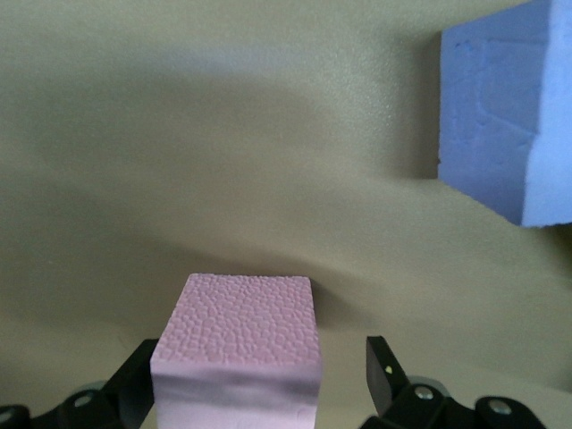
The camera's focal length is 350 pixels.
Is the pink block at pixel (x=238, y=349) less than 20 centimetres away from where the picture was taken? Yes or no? yes
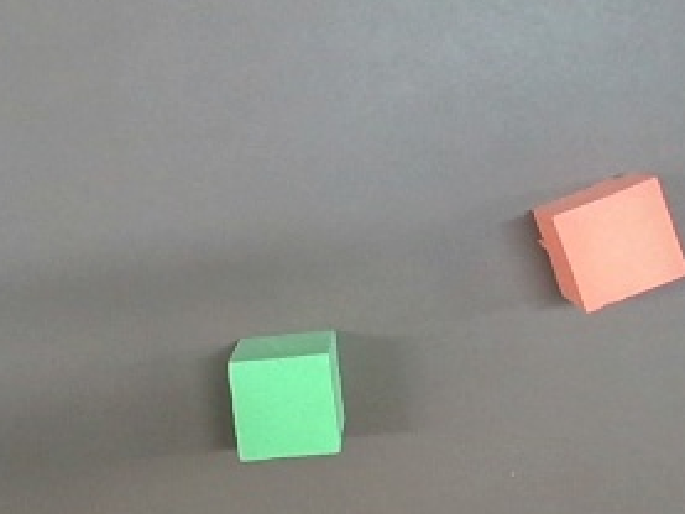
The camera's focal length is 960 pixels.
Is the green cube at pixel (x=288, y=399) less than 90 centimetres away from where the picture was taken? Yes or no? yes
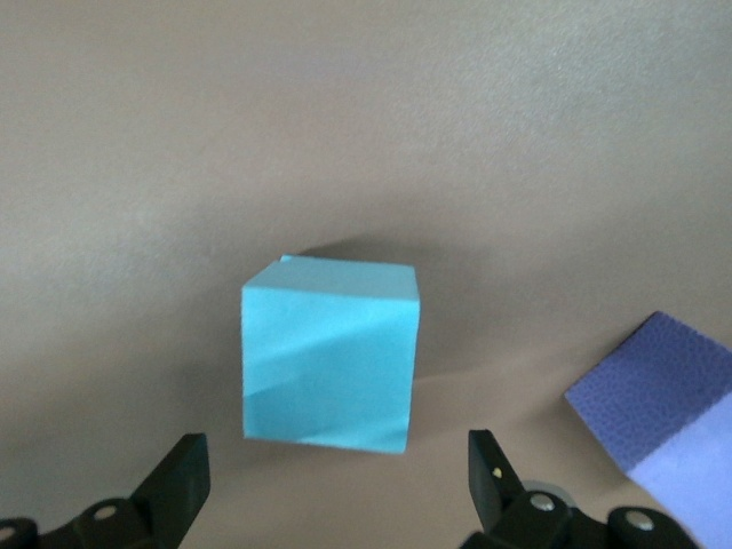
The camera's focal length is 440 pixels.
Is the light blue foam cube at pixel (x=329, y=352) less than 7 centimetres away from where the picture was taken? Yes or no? no
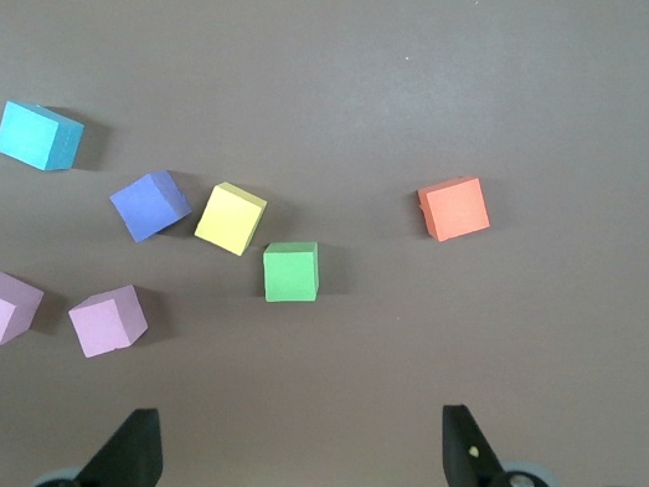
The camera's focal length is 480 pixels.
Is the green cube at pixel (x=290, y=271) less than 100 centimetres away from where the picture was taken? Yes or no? yes
